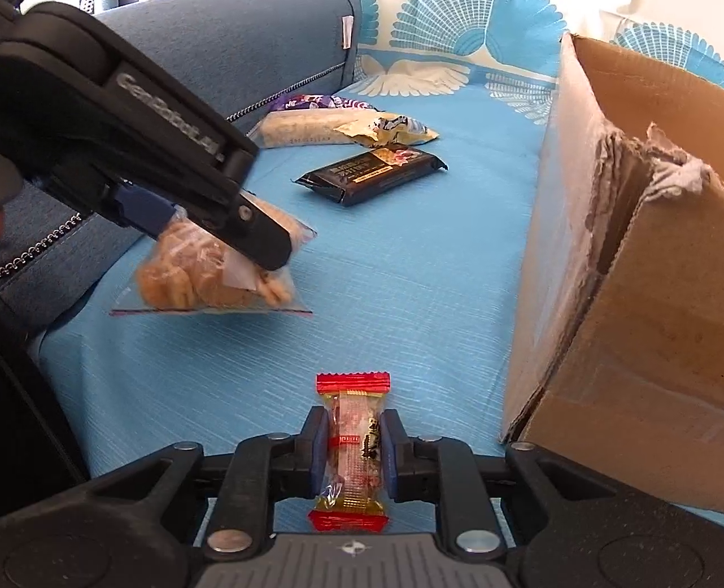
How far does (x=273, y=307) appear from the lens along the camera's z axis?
0.598 ft

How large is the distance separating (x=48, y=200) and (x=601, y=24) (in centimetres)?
67.4

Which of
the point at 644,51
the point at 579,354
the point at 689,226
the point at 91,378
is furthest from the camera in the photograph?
the point at 644,51

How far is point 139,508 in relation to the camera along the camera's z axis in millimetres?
58

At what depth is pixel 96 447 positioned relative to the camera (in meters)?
0.16

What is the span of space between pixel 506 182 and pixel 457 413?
23.1cm

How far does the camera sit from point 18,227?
0.589 feet

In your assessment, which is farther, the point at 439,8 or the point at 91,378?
the point at 439,8

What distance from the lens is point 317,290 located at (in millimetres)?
235

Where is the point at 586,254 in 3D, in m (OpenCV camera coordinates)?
(0.058, -0.011, 0.098)

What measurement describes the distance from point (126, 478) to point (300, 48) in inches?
19.55

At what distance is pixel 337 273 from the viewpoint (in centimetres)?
24.6

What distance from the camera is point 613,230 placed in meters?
0.09

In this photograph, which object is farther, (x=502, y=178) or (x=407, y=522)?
(x=502, y=178)

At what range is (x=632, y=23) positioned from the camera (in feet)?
1.37

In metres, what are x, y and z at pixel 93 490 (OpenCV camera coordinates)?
(-0.051, 0.037, 0.062)

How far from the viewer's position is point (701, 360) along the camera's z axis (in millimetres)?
92

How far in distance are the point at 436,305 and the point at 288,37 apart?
374 millimetres

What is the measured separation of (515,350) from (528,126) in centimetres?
36.0

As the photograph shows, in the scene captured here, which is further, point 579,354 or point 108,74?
point 579,354

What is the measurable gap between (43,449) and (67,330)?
9.4 centimetres

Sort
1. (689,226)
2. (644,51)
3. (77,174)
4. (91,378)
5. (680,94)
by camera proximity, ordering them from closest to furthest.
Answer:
(689,226)
(77,174)
(91,378)
(680,94)
(644,51)

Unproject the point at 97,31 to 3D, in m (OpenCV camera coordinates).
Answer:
(-0.065, -0.067, 0.074)
